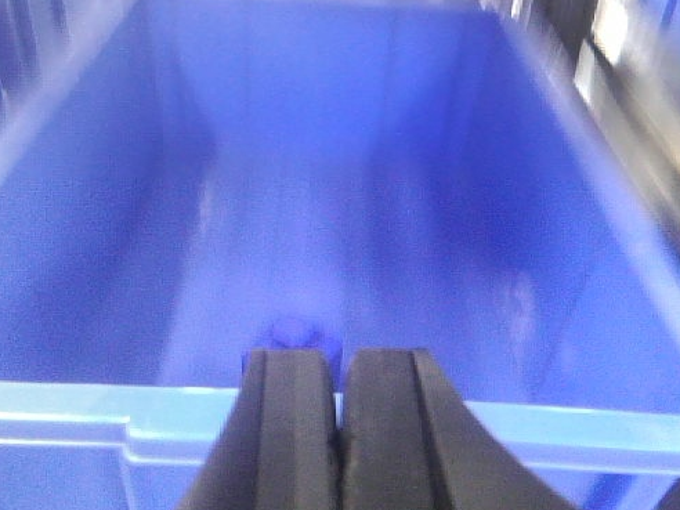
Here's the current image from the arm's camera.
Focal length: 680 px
1. Along the viewing direction, how far away is the spot at 426,201 (centimetres)? Answer in a sentence.
The spot at 426,201 lies at roughly 64.4 centimeters from the camera.
2. does the spot at 21,137 exceed 74 centimeters in distance from the camera
no
3. Camera distance of the spot at 319,445 (centimetres)? Answer in a sentence.
Looking through the camera, the spot at 319,445 is about 8.9 centimeters away.
4. How far away does the spot at 156,130 sit from the point where this was shot (centimetres)? Answer in a sentence.
The z-distance from the camera to the spot at 156,130 is 65.4 centimeters.
5. Is the spot at 469,190 or is the spot at 422,480 the farther one from the camera? Answer in a sentence.
Depth comparison of the spot at 469,190 and the spot at 422,480: the farther is the spot at 469,190.
